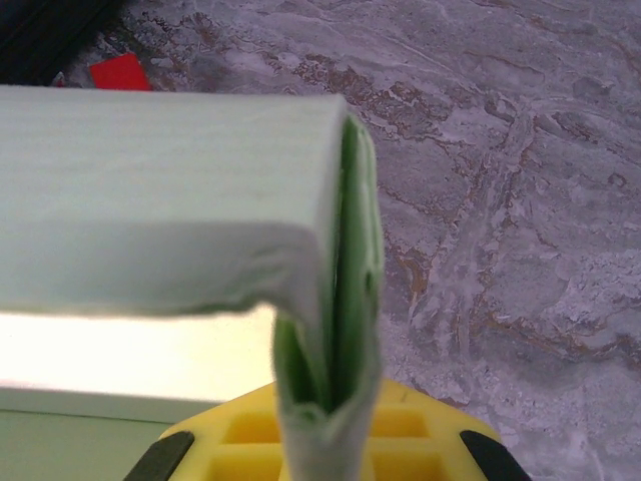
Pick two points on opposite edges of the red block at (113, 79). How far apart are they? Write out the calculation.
Real span ≈ 3.1 cm
Edges: (95, 85), (142, 71)
Span in pixels = √((142 - 95)² + (85 - 71)²) = 49 px
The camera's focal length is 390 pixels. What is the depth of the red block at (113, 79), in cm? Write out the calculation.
Depth = focal length × real span / span in pixels = 390 × 3.1 / 49 = 24.7 cm
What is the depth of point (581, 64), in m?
0.32
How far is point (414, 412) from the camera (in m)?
0.07
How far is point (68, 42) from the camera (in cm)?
26.3
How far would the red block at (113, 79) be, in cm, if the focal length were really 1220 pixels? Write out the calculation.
Depth = focal length × real span / span in pixels = 1220 × 3.1 / 49 = 77.2 cm
